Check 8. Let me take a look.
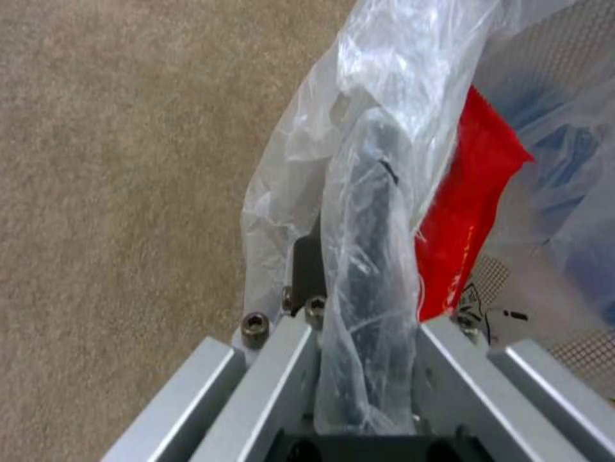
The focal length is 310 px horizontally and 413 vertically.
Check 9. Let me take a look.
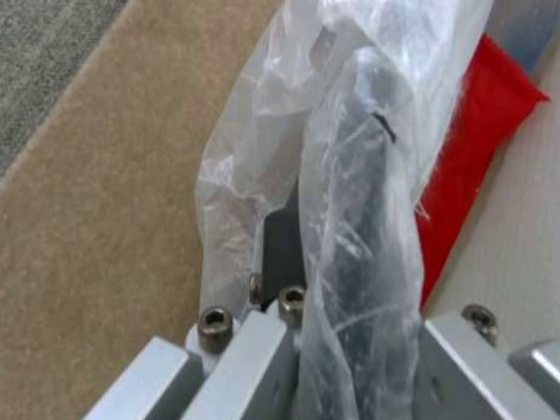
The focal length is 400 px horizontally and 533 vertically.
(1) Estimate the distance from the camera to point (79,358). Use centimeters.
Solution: around 30.9 cm
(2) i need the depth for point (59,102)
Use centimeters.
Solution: around 36.3 cm
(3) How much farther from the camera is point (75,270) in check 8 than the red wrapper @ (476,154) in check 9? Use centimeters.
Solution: 12.5 cm
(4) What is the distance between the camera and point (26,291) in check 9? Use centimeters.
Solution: around 31.0 cm
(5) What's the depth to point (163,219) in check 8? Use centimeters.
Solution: around 33.6 cm
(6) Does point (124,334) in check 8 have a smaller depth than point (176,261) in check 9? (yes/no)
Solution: yes
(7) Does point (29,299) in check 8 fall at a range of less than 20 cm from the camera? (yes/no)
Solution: no
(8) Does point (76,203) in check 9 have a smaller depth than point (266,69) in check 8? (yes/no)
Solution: yes
